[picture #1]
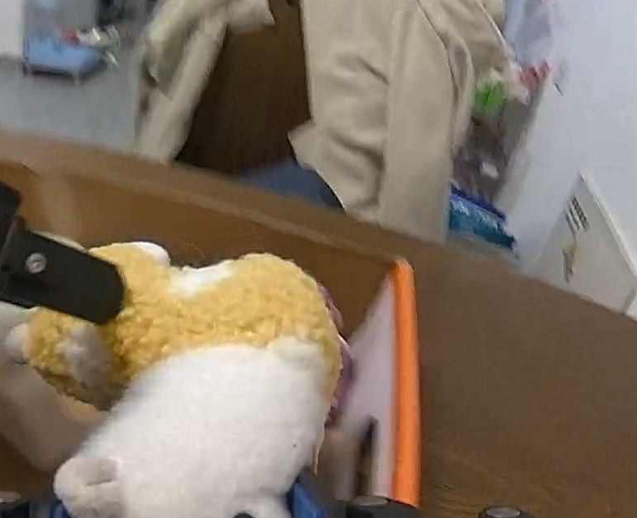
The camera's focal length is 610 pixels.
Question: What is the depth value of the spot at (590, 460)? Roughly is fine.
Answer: approximately 0.32 m

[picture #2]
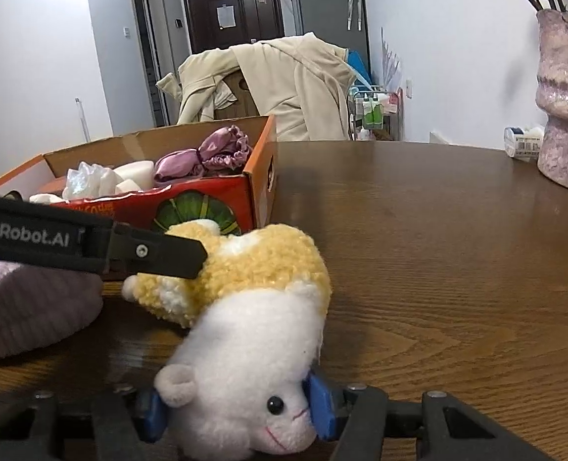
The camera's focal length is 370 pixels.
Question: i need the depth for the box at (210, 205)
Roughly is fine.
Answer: approximately 0.22 m

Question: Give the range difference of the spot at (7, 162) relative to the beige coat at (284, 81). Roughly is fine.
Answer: approximately 1.70 m

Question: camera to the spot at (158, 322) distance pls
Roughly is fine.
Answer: approximately 0.21 m

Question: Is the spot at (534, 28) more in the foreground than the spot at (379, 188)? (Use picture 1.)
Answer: no

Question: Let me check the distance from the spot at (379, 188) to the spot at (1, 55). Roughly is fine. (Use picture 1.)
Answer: approximately 2.33 m

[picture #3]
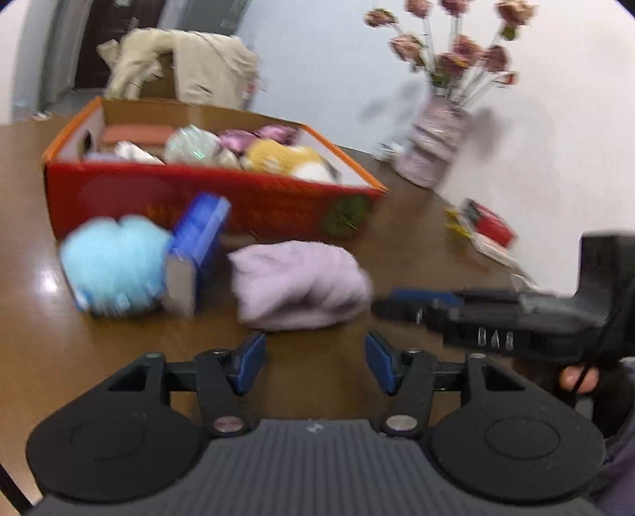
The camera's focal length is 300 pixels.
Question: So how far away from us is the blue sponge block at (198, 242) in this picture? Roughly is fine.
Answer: approximately 0.17 m

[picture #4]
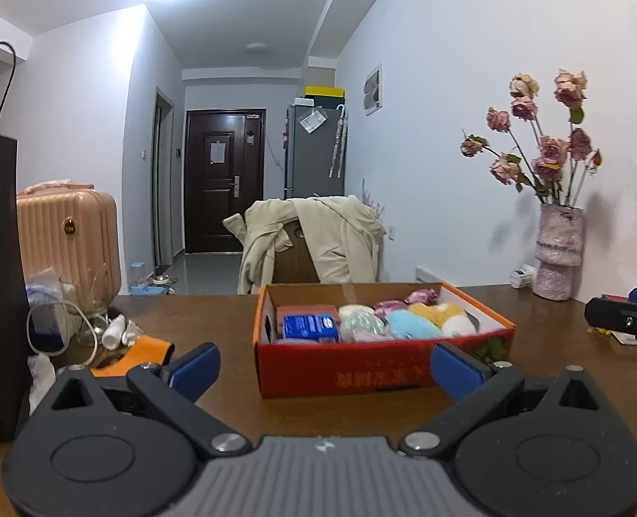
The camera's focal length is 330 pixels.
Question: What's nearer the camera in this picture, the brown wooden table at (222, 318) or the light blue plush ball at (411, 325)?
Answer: the light blue plush ball

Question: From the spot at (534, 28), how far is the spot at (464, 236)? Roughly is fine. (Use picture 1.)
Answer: approximately 0.84 m

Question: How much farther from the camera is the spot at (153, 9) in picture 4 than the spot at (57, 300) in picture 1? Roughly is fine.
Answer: 2.01 m

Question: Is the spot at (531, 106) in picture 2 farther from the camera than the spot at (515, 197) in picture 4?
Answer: no

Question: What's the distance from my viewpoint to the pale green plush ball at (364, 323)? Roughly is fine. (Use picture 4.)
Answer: approximately 0.46 m

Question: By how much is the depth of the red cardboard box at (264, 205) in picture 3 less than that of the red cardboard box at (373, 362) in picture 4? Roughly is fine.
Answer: 0.10 m

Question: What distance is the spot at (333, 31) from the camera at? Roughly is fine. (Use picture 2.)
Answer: approximately 2.60 m

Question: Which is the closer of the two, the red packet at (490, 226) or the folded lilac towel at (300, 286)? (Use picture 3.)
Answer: the folded lilac towel

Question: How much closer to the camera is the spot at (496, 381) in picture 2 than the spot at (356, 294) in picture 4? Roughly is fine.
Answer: 0.43 m

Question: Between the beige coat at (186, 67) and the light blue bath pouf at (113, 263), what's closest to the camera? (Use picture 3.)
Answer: the light blue bath pouf

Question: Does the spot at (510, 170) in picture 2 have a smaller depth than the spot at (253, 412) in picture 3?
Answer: no

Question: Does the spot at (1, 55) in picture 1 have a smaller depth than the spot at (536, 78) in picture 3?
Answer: no

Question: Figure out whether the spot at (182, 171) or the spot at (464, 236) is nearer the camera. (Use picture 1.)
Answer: the spot at (182, 171)

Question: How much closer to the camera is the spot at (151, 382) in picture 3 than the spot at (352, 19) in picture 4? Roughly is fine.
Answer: 2.35 m

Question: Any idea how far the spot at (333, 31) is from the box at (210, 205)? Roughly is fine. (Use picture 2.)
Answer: approximately 2.89 m

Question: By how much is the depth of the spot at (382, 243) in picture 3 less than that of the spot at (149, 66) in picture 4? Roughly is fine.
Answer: 2.19 m

